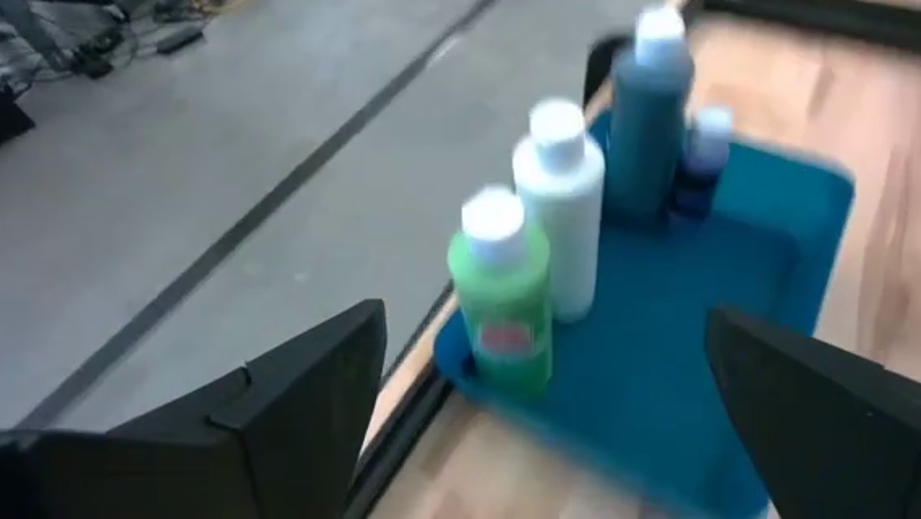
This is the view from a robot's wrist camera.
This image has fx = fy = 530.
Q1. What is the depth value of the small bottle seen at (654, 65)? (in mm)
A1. 312mm

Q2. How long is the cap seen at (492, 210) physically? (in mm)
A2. 36mm

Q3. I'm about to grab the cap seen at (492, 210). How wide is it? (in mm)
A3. 25mm

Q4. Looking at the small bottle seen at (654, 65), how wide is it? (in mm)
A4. 46mm

